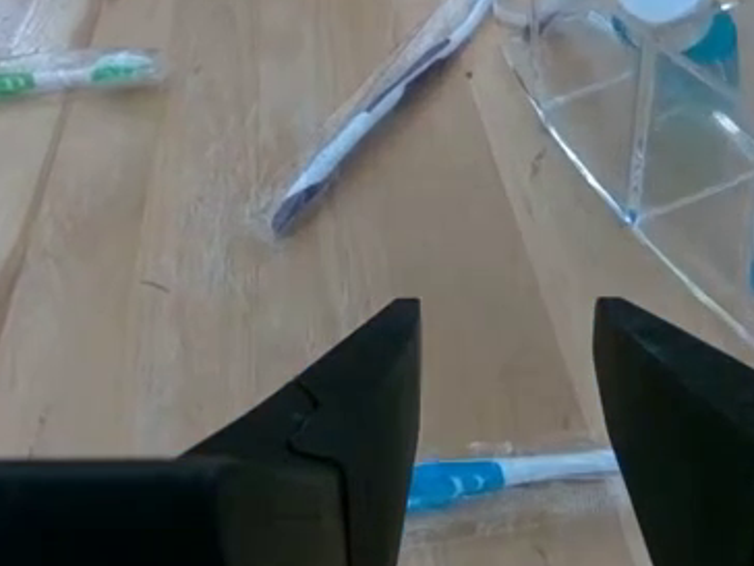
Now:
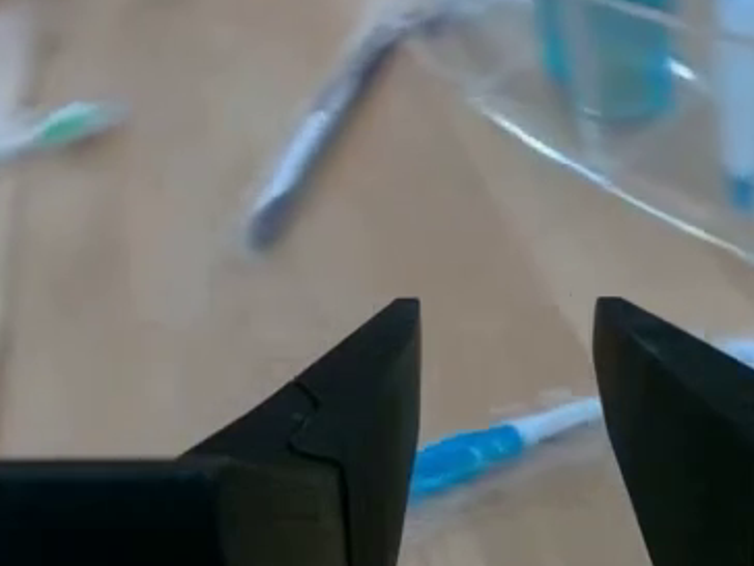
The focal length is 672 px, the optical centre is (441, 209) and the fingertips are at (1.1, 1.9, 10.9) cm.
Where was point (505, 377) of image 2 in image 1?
[493, 411]
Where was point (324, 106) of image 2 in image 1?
[369, 108]
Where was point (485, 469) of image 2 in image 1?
[463, 500]
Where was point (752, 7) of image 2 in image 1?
out of view
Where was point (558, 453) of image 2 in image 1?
[532, 497]
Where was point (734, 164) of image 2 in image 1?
out of view
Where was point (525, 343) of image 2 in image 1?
[520, 381]
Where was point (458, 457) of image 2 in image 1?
[438, 483]
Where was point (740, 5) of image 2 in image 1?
out of view
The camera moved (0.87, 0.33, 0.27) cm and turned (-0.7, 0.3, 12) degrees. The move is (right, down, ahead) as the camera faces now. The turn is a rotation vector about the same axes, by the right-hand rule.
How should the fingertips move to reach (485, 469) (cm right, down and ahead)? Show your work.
Match in image 1: (463, 500)
Lens distortion: small
Without the rotation = (463, 500) rotated by (0.7, -0.3, -12) degrees = (518, 480)
Disparity in x = 518 - 485 = 33 px
Pixels from centre = 518 - 441 = 77 px
Depth = (focal length * move right - pixels from centre * move ahead) / disparity = (672 * 0.87 - 77 * 0.27) / 33 = (584.64 - 20.79) / 33 = 563.85 / 33 = 17.1 cm
Right of the camera = (x - centre x) * depth / focal length = (485 - 441) * 17.1 / 672 = 1.1 cm
Down from the camera = (y - centre y) * depth / focal length = (469 - 209) * 17.1 / 672 = 6.6 cm
From the fingertips = (right, down, depth) - fingertips = (1.1, 6.6, 17.1) - (1.1, 1.9, 10.9) = (0.0, 4.7, 6.2) cm
Between the fingers? no
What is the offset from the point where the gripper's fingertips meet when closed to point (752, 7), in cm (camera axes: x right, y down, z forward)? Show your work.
Match in image 1: out of view, so can't triangulate
Depth ~ 17.6 cm
Right of the camera = (x - centre x) * depth / focal length = (752 - 441) * 17.6 / 672 = 8.1 cm
Down from the camera = (y - centre y) * depth / focal length = (7 - 209) * 17.6 / 672 = -5.3 cm
From the fingertips = (right, down, depth) - fingertips = (8.1, -5.3, 17.6) - (1.1, 1.9, 10.9) = (7.0, -7.2, 6.7) cm
Between the fingers? no
